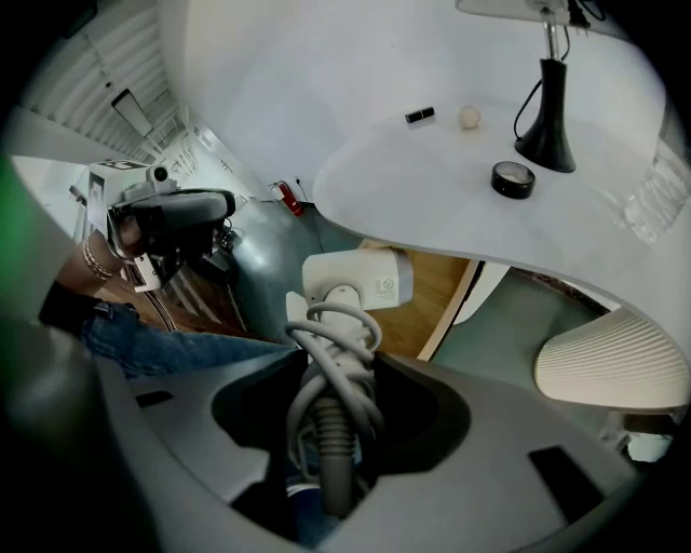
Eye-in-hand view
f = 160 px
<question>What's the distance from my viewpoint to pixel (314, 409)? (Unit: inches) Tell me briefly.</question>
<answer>Pixel (314, 409) has a depth from the camera of 2.9 inches.</answer>
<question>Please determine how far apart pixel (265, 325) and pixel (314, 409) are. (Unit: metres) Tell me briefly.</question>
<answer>The segment joining pixel (265, 325) and pixel (314, 409) has a length of 1.690 metres.</answer>
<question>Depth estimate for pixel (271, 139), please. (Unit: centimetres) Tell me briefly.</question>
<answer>Measured from the camera, pixel (271, 139) is 113.6 centimetres away.</answer>
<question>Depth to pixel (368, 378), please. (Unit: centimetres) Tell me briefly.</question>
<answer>From the lens, pixel (368, 378) is about 8.4 centimetres away.</answer>
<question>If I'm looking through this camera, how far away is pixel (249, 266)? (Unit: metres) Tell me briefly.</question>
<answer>In camera coordinates, pixel (249, 266) has a depth of 2.180 metres.</answer>
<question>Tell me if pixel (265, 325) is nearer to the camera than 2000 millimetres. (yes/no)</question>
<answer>Yes</answer>
